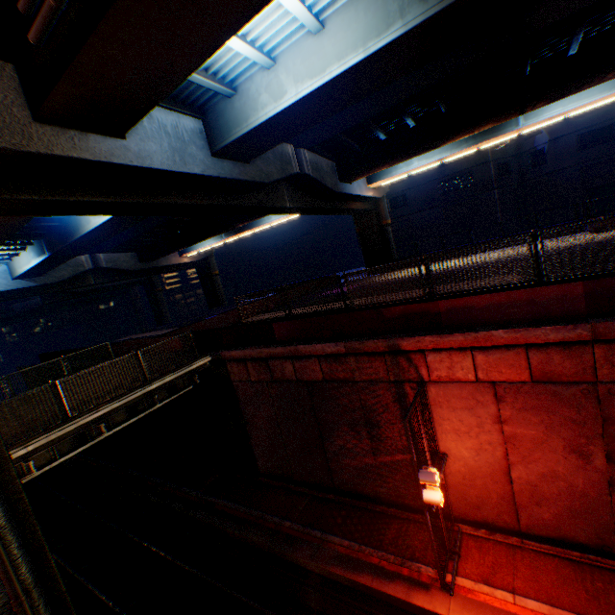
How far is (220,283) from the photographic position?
45.6 metres

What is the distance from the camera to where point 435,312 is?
859 centimetres

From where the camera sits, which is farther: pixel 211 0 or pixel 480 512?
pixel 480 512

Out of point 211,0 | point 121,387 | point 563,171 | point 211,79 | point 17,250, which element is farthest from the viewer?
point 563,171

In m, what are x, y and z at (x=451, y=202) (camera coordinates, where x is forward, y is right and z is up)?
(36.16, 16.89, 12.37)

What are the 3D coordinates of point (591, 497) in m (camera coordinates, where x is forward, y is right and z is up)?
(7.60, 7.02, -4.69)

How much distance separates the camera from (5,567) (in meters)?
6.14

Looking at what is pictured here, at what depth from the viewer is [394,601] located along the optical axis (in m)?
8.26

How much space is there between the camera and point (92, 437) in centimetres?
1071

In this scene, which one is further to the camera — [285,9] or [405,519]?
[405,519]

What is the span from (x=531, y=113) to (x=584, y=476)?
69.0ft

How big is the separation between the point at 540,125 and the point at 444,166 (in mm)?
17269

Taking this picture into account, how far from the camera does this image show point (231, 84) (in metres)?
10.4

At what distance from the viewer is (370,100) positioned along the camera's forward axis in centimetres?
1546

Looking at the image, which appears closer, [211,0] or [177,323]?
[211,0]

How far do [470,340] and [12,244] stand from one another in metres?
28.4

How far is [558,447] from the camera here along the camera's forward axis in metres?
7.70

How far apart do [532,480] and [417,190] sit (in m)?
35.9

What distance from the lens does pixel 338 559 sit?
9.51m

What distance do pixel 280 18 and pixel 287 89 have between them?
5.33ft

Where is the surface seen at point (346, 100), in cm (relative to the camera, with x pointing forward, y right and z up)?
(1020, 129, 687)

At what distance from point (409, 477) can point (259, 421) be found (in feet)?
20.9

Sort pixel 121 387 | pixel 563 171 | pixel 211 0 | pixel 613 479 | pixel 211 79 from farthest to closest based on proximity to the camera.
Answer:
pixel 563 171 → pixel 121 387 → pixel 211 79 → pixel 613 479 → pixel 211 0
